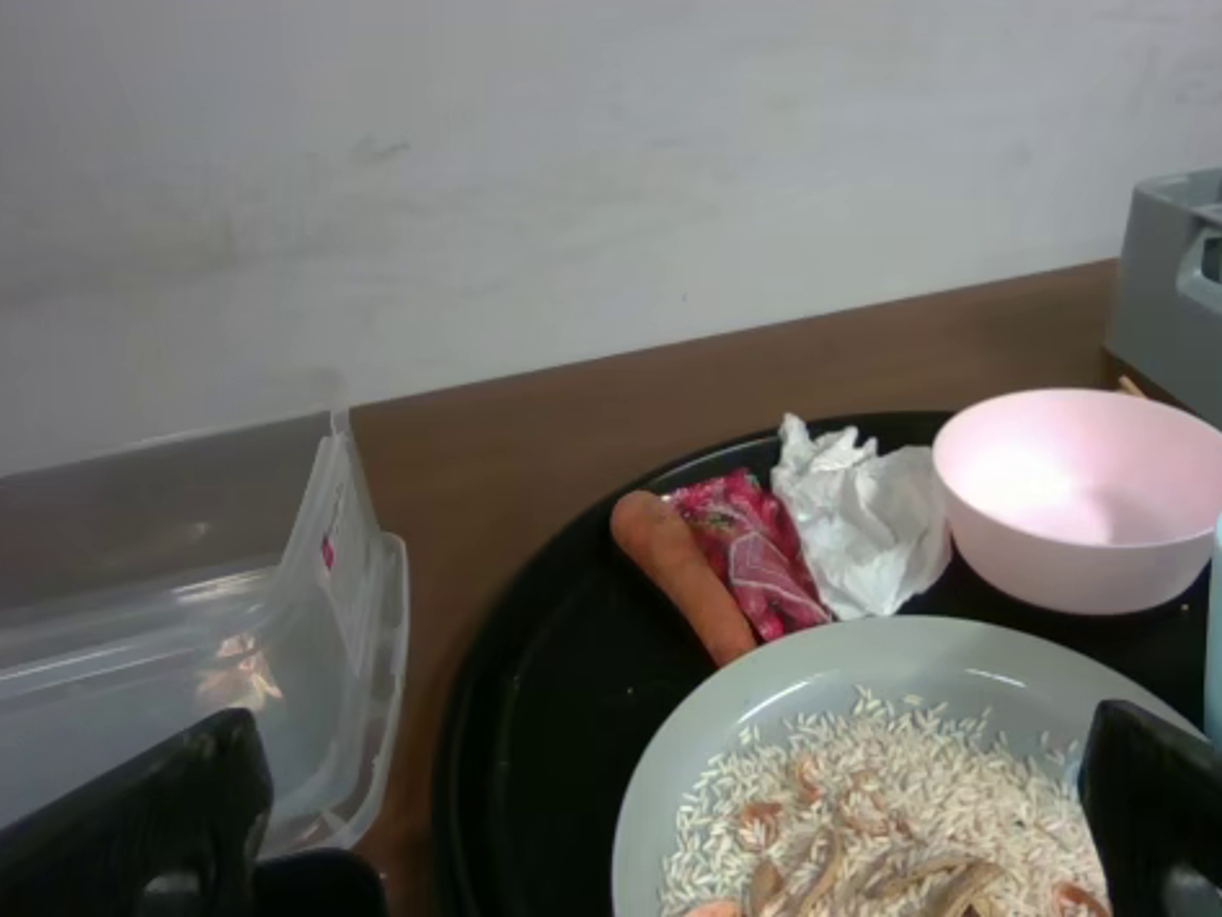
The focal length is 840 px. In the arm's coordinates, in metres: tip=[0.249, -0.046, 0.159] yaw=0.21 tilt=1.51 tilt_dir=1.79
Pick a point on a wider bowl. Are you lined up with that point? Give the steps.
Wider bowl: at (887, 760)
Spot straight below the gripper: below the picture
Gap right in the picture ≈ 0.050 m
Gap up in the picture ≈ 0.129 m
Picture right, in the arm's axes = (cos(yaw), sin(yaw)) = (cos(0.21), sin(0.21)) = (0.978, 0.208)
Picture up, in the arm's axes = (-sin(yaw), cos(yaw)) = (-0.208, 0.978)
Move = gap right * picture right + gap up * picture up = 0.050 * (0.978, 0.208) + 0.129 * (-0.208, 0.978) = (0.022, 0.137) m
Target = tip + move = (0.249, -0.046) + (0.022, 0.137) = (0.271, 0.091) m
Length of the move = sqrt(0.022^2 + 0.137^2) = 0.139 m
Lined up (within 0.02 m)? 0.139 >= 0.02, so no
